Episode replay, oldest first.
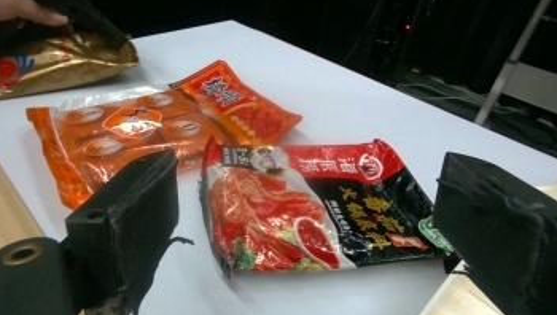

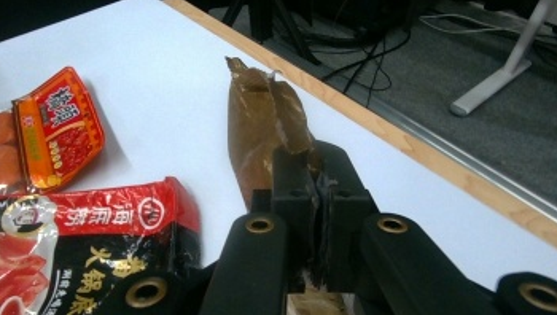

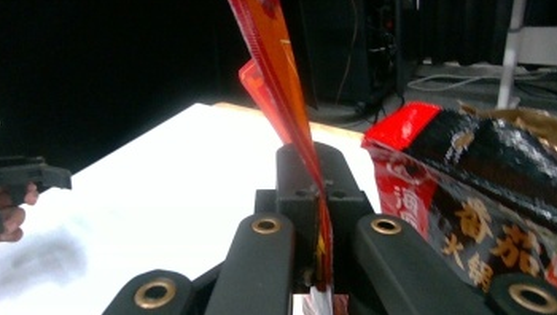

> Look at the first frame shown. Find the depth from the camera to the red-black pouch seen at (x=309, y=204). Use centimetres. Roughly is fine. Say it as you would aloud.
Twenty-nine centimetres
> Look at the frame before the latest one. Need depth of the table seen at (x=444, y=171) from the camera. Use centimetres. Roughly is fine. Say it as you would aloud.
Thirty-six centimetres
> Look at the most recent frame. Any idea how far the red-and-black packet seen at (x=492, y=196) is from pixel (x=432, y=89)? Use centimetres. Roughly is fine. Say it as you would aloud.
One hundred ninety-seven centimetres
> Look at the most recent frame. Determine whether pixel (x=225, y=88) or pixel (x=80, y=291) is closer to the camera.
Pixel (x=80, y=291)
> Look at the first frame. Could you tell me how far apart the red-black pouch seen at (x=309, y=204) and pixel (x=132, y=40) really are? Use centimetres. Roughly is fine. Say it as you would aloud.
Forty-seven centimetres
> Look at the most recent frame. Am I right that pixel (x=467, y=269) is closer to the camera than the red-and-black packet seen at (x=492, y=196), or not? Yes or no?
No
